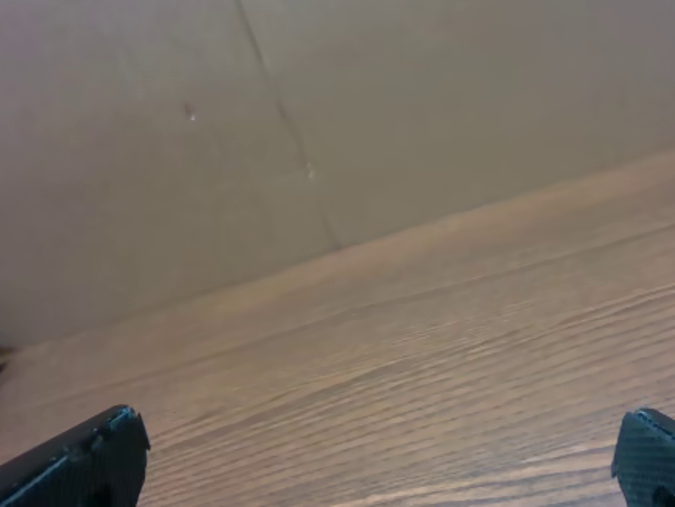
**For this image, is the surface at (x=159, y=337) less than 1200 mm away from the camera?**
Yes

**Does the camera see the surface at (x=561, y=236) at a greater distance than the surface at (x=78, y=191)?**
No

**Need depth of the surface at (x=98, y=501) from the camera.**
About 85 mm

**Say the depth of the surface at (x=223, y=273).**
About 684 mm

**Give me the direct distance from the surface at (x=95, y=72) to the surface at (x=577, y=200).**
About 545 mm

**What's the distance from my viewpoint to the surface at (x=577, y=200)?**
About 529 mm

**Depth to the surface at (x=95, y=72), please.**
About 573 mm

